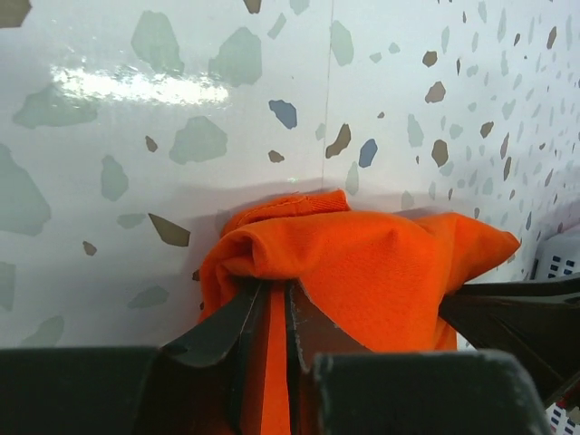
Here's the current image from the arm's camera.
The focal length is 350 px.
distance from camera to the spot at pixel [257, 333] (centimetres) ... 9.7
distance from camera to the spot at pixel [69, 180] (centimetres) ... 10.2
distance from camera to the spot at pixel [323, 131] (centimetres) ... 15.9
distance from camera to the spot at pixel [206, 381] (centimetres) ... 4.3
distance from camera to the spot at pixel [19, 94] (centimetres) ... 9.1
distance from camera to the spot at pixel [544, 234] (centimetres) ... 40.9
